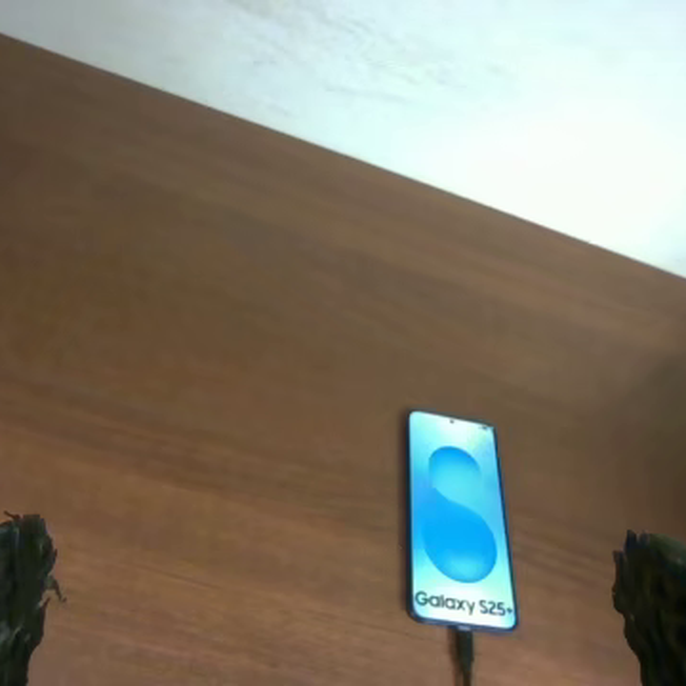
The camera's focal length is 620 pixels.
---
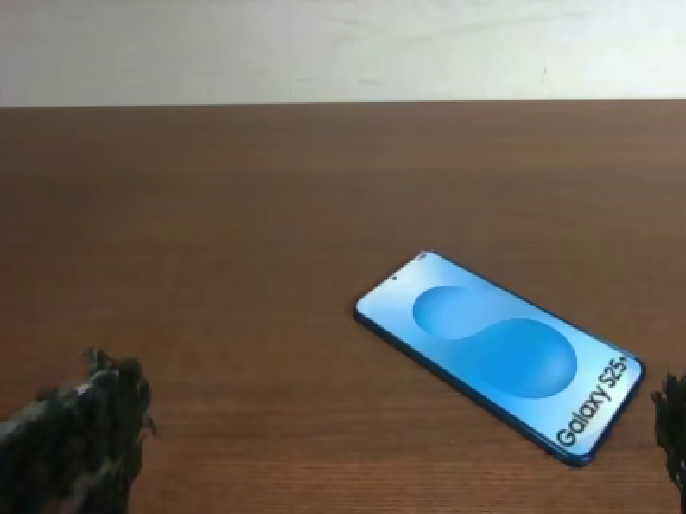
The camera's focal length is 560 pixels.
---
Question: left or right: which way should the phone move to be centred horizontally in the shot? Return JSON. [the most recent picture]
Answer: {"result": "left"}

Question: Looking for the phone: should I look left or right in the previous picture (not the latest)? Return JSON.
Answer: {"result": "right"}

